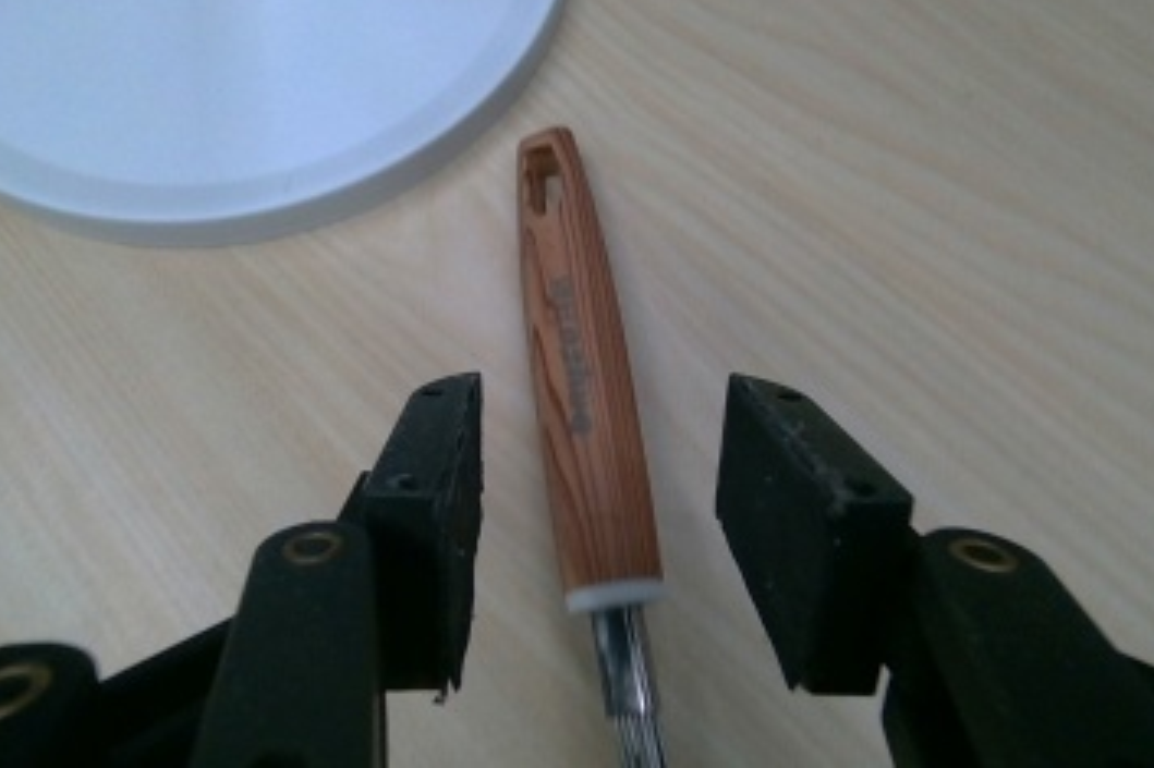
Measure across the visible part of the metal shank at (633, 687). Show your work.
Physical size ≈ 1.1 cm
Edges: (602, 692), (653, 684)
Apparent size = sqrt((653 - 602)^2 + (692 - 684)^2) = 52 px
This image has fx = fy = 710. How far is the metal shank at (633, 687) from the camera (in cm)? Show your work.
Distance = focal length * physical size / apparent size = 710 * 1.1 / 52 = 15.0 cm
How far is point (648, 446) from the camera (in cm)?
17.3
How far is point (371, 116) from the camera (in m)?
0.19
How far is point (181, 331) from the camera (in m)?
0.18
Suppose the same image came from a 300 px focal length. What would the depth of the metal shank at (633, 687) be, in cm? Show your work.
Distance = focal length * physical size / apparent size = 300 * 1.1 / 52 = 6.3 cm
